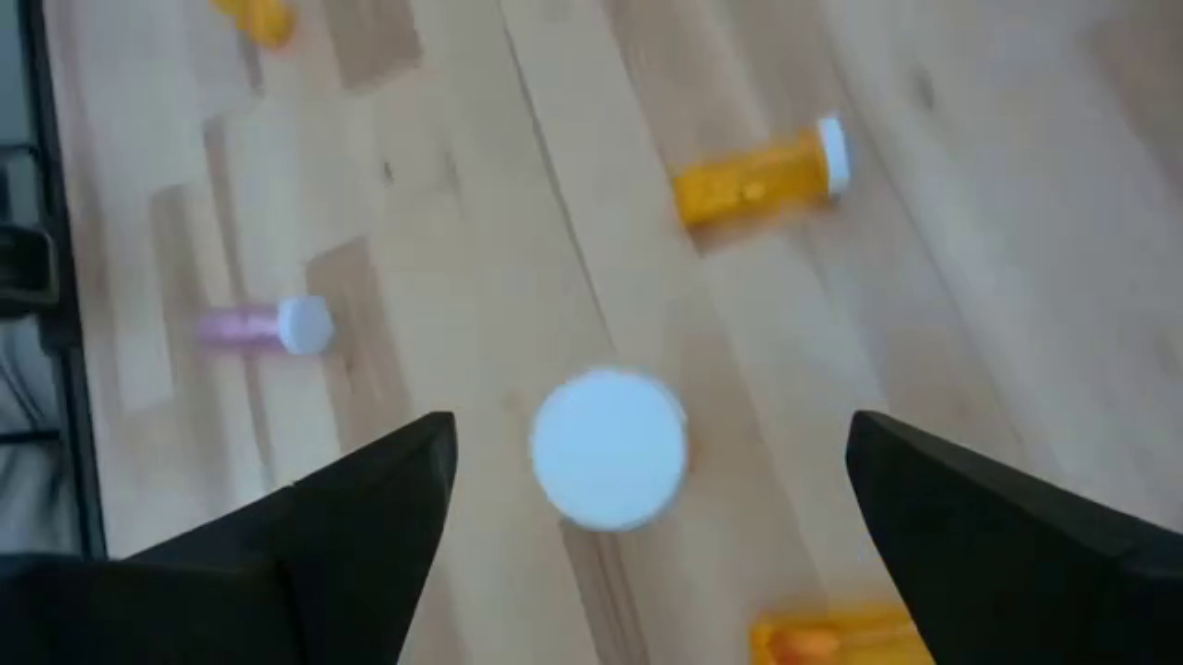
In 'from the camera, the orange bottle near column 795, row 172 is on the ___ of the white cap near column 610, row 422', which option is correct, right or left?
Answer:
right
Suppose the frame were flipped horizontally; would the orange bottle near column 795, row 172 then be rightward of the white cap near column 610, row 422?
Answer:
no
